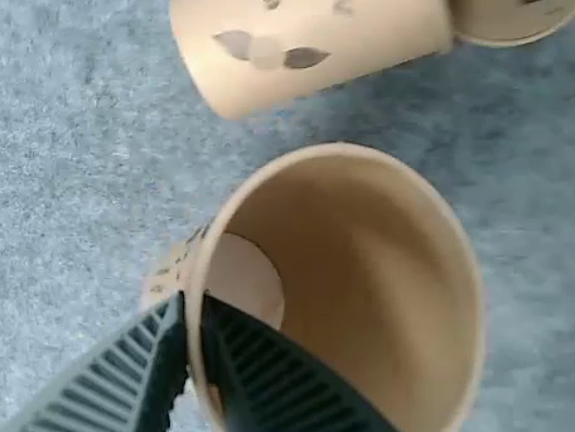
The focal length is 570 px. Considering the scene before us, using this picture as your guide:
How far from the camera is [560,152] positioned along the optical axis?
8.71 inches

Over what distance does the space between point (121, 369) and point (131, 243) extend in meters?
0.170

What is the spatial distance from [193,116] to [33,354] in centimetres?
15.3

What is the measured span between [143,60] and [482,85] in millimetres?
138

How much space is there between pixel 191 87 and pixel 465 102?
0.110m

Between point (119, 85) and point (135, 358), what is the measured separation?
0.172 metres

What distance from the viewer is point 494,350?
0.244 meters

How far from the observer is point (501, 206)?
0.229 meters

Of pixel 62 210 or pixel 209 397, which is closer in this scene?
pixel 209 397

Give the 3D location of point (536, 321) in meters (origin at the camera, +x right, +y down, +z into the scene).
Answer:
(0.098, 0.041, 0.237)

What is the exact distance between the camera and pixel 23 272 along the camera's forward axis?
0.282 metres

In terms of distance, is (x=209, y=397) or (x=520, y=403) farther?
(x=520, y=403)

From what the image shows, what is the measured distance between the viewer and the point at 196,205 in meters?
0.254

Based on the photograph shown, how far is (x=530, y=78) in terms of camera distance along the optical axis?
0.718 feet

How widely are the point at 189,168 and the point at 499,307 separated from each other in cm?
14.0

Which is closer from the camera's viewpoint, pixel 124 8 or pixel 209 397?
pixel 209 397

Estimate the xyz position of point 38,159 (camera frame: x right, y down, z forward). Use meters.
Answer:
(-0.119, -0.027, 0.266)

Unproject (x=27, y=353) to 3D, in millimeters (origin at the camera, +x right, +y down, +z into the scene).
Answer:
(-135, 71, 290)

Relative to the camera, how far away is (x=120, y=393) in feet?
0.308

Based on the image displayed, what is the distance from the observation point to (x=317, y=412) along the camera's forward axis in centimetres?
9.3

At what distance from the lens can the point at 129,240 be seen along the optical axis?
26.5 centimetres
